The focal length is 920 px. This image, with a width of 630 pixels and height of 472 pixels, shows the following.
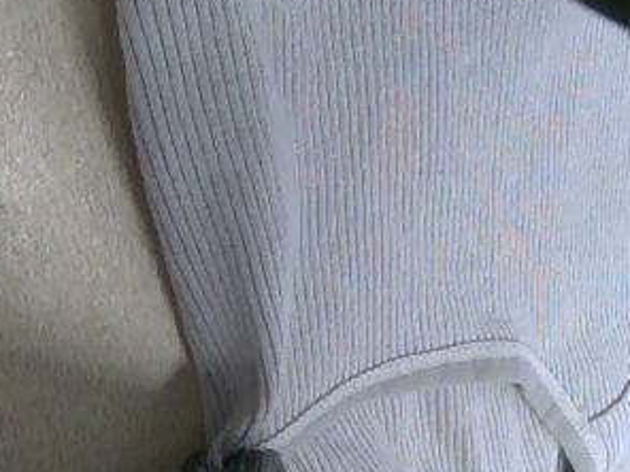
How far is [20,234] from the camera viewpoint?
0.376ft

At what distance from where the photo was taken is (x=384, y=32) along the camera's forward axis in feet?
0.48

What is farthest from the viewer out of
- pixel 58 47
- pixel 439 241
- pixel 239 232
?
pixel 439 241

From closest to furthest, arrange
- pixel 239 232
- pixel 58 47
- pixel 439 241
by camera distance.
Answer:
1. pixel 58 47
2. pixel 239 232
3. pixel 439 241

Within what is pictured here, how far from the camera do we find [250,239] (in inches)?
5.41

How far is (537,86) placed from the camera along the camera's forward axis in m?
0.18

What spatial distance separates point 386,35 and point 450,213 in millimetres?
38

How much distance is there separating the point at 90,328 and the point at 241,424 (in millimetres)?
33

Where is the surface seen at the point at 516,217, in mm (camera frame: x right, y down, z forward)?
(40, -3, 184)

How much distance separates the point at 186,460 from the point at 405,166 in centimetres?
6.2

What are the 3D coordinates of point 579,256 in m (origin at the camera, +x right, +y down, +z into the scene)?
(0.058, 0.005, 0.204)

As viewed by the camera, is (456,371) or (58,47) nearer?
(58,47)

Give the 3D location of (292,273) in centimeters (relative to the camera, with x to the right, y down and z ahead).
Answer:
(-0.4, 0.6, 14.6)

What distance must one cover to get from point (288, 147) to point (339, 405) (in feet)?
0.16

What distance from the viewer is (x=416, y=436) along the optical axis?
0.18 meters

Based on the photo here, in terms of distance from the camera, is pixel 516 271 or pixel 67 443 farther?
pixel 516 271

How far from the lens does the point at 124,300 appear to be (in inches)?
5.05

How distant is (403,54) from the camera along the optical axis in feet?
0.49

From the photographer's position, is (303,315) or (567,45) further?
(567,45)

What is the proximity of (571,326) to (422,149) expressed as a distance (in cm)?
7.3

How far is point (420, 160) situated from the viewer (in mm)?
161

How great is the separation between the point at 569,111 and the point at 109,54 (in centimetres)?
10.3

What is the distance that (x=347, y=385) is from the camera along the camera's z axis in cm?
16.2
